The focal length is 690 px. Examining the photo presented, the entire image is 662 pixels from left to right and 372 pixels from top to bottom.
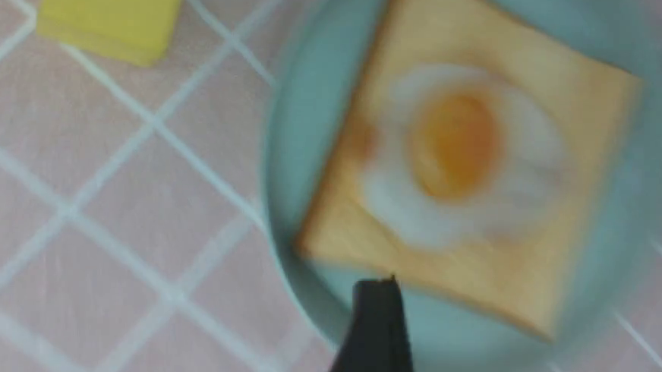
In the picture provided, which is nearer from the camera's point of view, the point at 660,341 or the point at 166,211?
the point at 166,211

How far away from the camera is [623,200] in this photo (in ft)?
1.046

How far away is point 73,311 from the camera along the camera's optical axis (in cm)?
25.3

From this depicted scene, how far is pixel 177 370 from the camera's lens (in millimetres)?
273

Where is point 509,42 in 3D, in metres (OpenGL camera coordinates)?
(0.072, 0.058, -0.280)

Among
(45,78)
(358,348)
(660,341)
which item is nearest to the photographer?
(358,348)

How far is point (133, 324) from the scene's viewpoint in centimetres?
26.3

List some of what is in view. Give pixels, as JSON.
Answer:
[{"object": "mint plate", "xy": [318, 70]}]

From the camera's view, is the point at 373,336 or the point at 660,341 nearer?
the point at 373,336

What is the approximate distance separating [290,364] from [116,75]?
140 mm

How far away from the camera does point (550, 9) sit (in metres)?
0.298

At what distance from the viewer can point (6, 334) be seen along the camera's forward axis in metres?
0.243

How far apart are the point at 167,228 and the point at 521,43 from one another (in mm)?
160

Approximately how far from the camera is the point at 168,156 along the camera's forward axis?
265mm

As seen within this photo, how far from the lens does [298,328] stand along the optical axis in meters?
0.298

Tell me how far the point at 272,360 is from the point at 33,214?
0.375 ft

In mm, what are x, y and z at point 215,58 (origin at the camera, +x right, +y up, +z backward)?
(-46, 50, -267)
